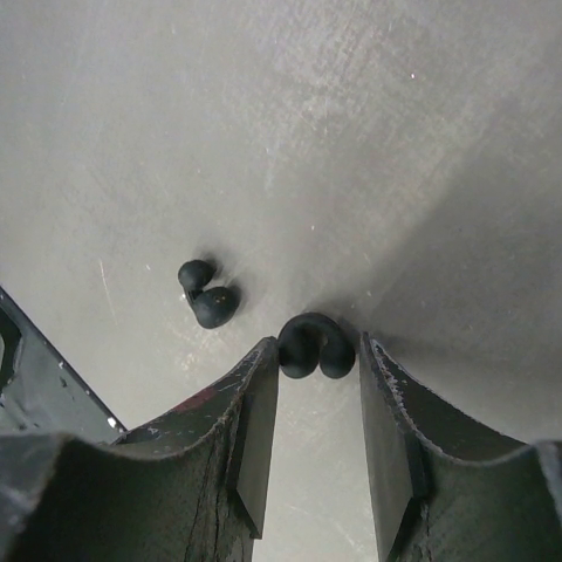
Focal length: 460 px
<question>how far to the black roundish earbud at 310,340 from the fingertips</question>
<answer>0.5 centimetres</answer>
